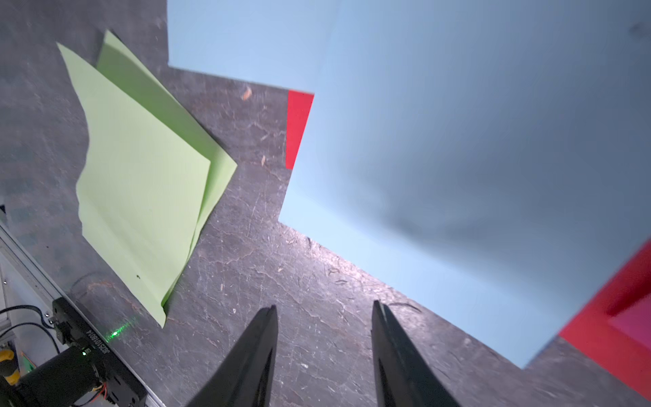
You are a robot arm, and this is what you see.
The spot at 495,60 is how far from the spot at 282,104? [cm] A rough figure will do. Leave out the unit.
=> 10
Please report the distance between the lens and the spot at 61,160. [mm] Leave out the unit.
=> 257
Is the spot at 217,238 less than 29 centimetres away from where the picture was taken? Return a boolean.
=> true
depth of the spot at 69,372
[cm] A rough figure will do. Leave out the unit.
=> 29
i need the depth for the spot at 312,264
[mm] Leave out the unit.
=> 153
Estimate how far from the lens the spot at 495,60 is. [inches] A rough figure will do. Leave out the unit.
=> 4
